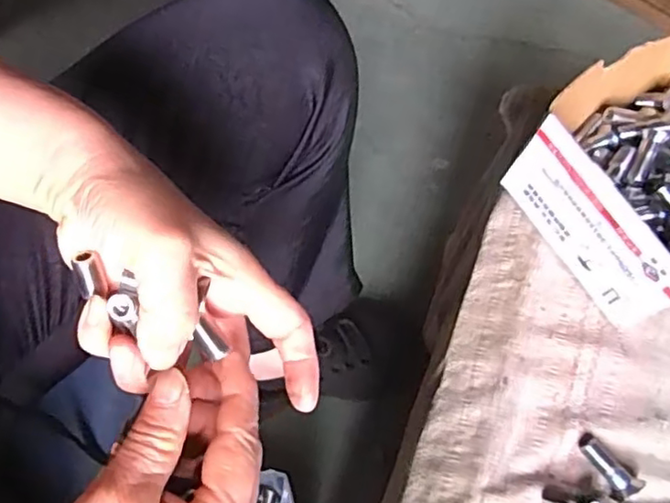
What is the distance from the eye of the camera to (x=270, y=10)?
36.6 cm

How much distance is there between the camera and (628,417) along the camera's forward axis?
1.334 ft

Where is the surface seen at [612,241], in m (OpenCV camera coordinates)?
(0.163, -0.006, 0.393)

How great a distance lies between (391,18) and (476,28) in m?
0.13

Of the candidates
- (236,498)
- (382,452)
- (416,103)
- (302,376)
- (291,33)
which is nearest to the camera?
(236,498)

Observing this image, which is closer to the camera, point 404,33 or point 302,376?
point 302,376

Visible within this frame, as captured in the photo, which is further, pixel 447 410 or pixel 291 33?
pixel 447 410

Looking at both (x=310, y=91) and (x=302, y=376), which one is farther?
(x=310, y=91)

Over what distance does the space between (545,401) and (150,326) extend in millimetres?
274

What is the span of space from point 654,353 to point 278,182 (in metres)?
0.27

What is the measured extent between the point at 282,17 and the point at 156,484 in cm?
26.5

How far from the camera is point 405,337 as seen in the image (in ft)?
2.34

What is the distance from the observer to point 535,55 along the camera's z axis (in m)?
0.95

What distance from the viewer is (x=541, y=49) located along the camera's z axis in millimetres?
951

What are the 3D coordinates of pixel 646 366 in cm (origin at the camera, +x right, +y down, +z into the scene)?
(19.7, 7.3, 42.4)

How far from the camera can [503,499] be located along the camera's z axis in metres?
0.37

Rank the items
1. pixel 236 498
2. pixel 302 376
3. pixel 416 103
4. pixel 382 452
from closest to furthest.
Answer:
pixel 236 498 < pixel 302 376 < pixel 382 452 < pixel 416 103

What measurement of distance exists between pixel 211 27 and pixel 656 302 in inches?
12.10

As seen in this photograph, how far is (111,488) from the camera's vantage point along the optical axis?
21.6cm

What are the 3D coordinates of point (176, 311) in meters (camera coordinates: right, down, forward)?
(-0.059, 0.022, 0.226)

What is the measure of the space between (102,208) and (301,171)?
0.669 ft

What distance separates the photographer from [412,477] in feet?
1.29

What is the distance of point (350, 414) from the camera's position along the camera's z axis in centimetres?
68.6
